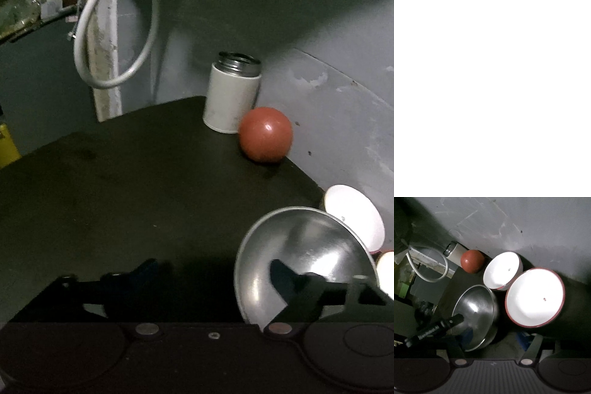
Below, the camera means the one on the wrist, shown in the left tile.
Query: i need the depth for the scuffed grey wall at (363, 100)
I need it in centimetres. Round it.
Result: 17
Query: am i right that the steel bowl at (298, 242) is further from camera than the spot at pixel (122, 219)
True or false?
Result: false
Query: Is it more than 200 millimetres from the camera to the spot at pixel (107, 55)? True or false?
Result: true
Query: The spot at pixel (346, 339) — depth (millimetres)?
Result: 42
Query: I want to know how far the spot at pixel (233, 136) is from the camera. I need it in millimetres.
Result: 313
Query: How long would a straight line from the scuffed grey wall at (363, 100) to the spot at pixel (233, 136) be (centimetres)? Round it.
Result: 18
